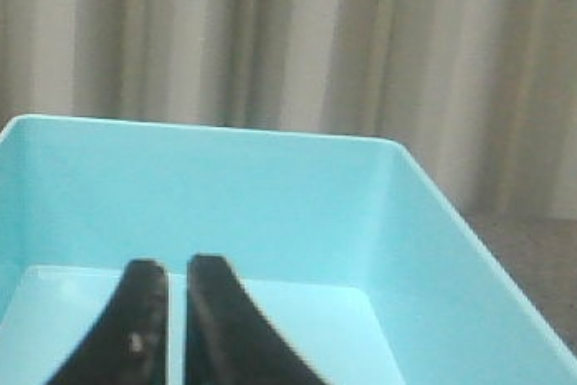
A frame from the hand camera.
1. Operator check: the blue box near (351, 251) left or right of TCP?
Hmm, right.
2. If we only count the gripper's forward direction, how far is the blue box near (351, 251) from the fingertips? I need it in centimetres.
About 35.8 cm, forward only.
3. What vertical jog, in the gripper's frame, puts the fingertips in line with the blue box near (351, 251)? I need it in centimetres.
Shift 18.6 cm down.
